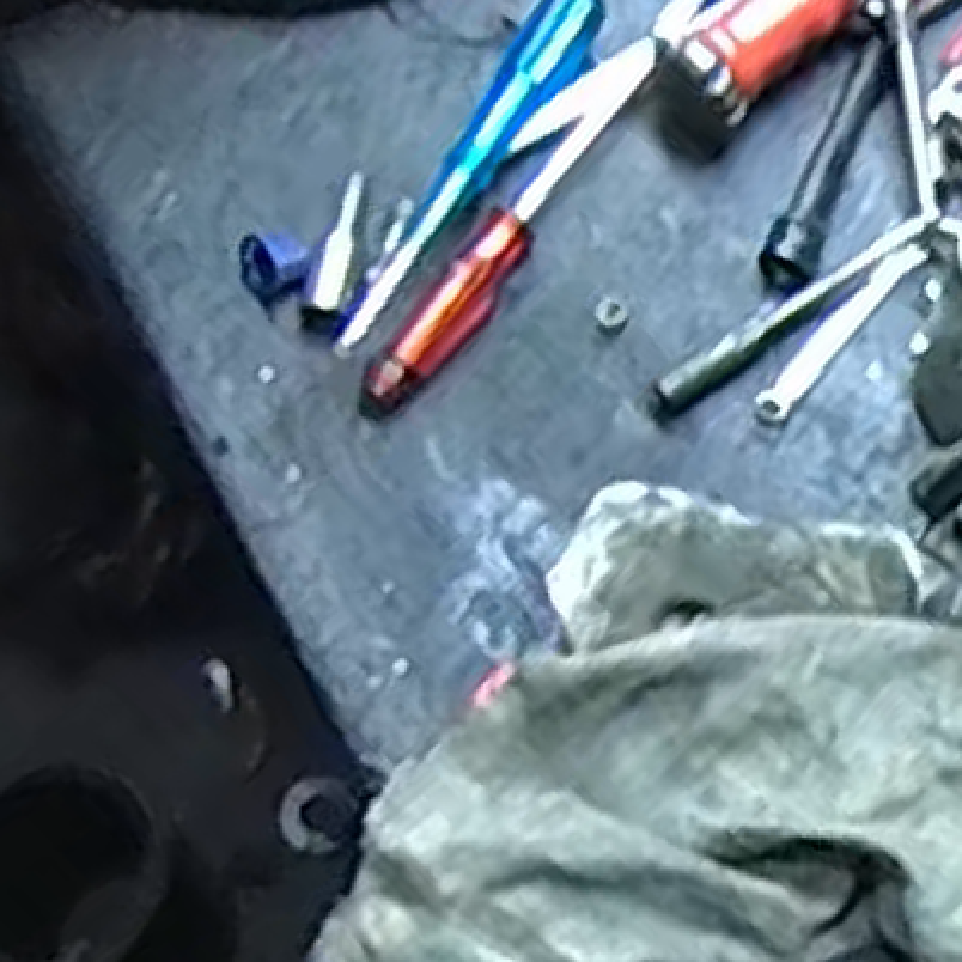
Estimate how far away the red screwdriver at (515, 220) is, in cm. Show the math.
Edges: (662, 44), (372, 416)
Real size across the view ≈ 19.7 cm
Size in the image = sqrt((662 - 372)^2 + (416 - 44)^2) = 472 px
Focal length ≈ 1900 px
Depth = focal length * real size / size in the image = 1900 * 19.7 / 472 = 79.3 cm
